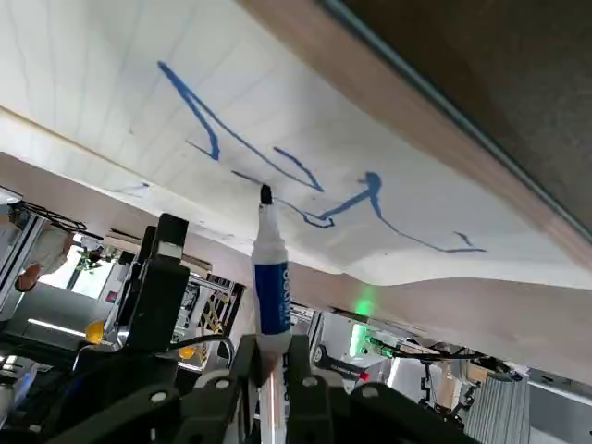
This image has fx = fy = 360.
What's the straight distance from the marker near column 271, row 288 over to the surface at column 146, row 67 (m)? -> roughly 0.09 m
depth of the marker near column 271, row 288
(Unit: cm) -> roughly 14 cm
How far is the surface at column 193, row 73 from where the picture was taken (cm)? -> roughly 8 cm
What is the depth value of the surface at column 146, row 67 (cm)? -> roughly 8 cm
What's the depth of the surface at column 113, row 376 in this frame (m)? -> roughly 0.24 m
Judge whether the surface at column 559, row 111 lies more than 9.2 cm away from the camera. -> no
